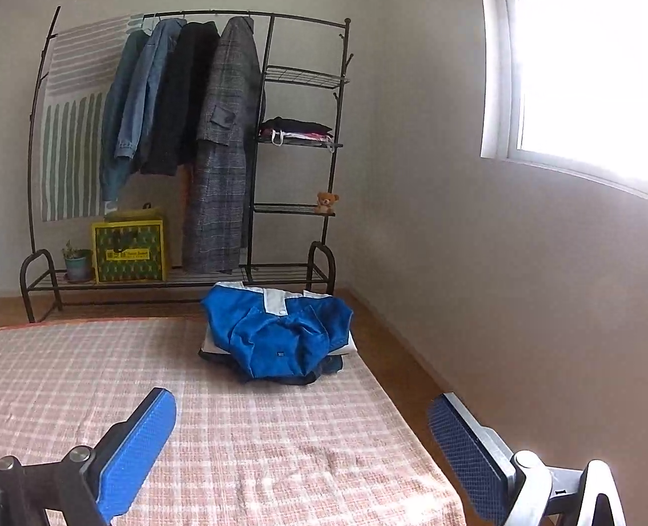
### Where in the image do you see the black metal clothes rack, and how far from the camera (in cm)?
251,210, 129.2 centimetres

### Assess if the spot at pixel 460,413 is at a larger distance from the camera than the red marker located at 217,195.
Not found.

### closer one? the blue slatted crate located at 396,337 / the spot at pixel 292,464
No blue slatted crate in view.

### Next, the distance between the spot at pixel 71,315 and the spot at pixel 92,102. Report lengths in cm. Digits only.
102.5

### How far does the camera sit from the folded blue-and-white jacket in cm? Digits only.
61.4

